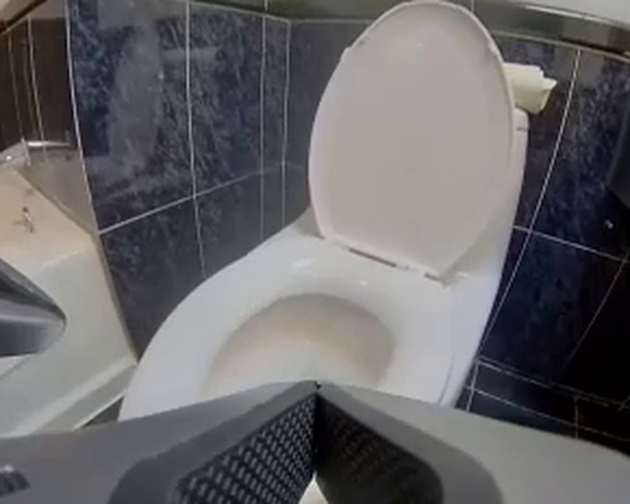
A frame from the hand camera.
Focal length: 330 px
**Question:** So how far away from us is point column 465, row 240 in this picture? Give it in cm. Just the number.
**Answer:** 50

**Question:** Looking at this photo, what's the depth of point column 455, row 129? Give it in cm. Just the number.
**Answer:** 48

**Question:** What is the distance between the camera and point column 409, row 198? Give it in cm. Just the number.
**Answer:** 54

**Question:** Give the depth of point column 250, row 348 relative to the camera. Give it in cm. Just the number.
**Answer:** 51

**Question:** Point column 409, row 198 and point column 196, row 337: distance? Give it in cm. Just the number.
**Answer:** 40

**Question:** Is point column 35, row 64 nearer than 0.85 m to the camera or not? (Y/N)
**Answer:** Y

